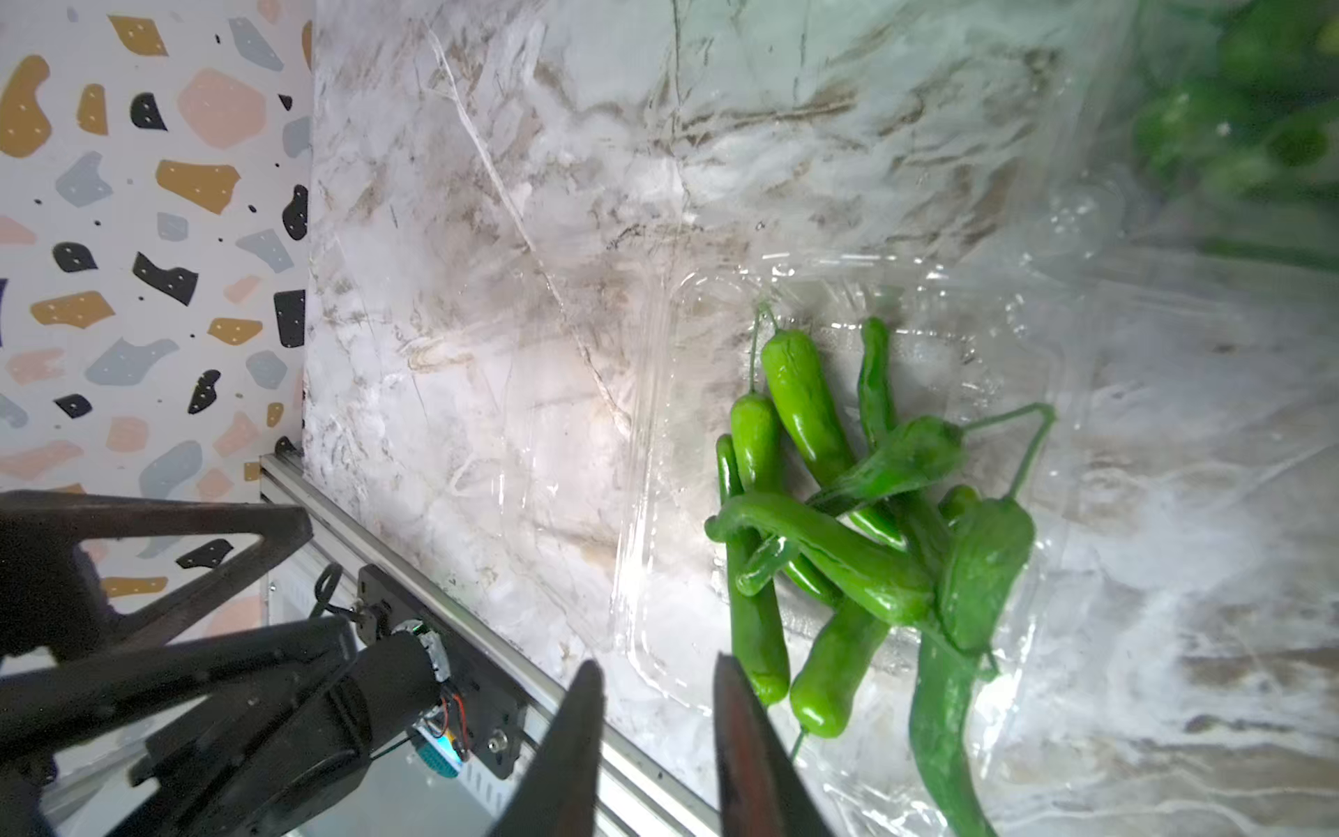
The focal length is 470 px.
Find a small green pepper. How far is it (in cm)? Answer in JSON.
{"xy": [876, 577], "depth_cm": 13.3}
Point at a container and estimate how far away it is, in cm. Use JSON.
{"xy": [992, 341], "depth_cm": 17.4}
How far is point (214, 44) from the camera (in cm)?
39.4
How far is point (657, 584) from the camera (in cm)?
26.1
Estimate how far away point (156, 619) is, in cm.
15.8
